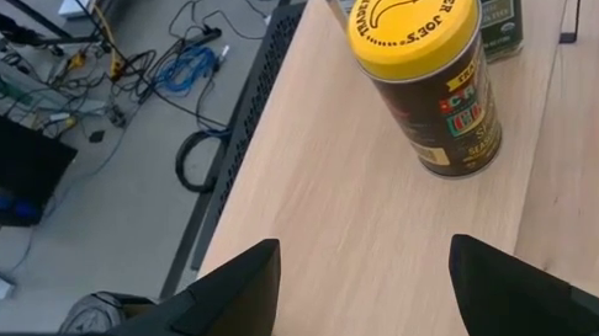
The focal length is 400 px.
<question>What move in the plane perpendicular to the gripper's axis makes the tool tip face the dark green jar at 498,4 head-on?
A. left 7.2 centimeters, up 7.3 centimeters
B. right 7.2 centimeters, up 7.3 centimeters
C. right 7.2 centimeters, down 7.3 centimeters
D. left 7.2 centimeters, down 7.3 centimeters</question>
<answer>B</answer>
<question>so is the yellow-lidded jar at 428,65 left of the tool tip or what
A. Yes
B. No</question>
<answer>B</answer>
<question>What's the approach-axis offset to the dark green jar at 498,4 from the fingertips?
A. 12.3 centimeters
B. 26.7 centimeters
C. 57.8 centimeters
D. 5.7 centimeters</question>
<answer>A</answer>
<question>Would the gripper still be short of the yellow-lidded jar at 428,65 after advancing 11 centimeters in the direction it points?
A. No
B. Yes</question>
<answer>A</answer>
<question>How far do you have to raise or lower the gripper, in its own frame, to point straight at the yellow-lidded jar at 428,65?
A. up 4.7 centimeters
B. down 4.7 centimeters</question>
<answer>A</answer>
